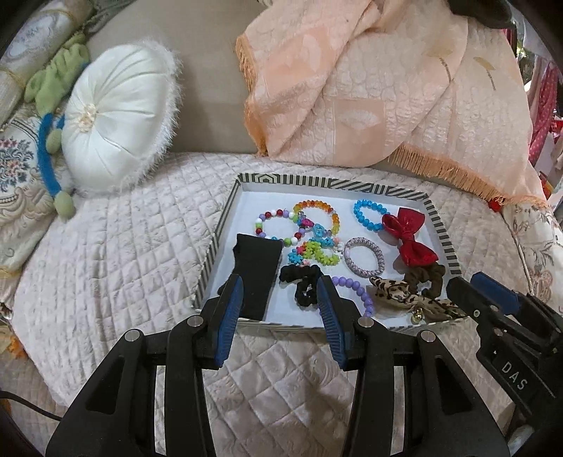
Question: Which is further into the scene, the quilted pale-pink seat cover at pixel column 116, row 253 or the fringed peach throw at pixel column 352, row 105?
A. the fringed peach throw
B. the quilted pale-pink seat cover
Answer: A

Question: Determine the distance from the striped-rimmed tray at pixel column 225, row 225 to the quilted pale-pink seat cover at pixel column 116, row 253.
A. 11.3 centimeters
B. 19.4 centimeters
C. 33.4 centimeters
Answer: B

Question: please estimate depth for the round white cushion at pixel column 116, row 116
A. 29.0 centimeters
B. 20.2 centimeters
Answer: A

Question: Distance of the spot at pixel column 238, row 80 relative to the spot at pixel column 308, row 208?
A. 7.2 centimeters
B. 30.9 centimeters
C. 3.4 centimeters
D. 14.9 centimeters
Answer: B

Question: What depth does the camera see the spot at pixel column 397, row 70 at?
A. 27.2 centimeters
B. 42.2 centimeters
Answer: A

Question: Kindly provide the distance between the fringed peach throw at pixel column 352, row 105 and the round white cushion at pixel column 116, row 116.
A. 45.1 centimeters
B. 17.1 centimeters
C. 27.8 centimeters
D. 73.4 centimeters
Answer: A

Question: What's the camera's distance to the spot at pixel column 271, row 87?
A. 31.7 centimeters
B. 68.2 centimeters
Answer: A

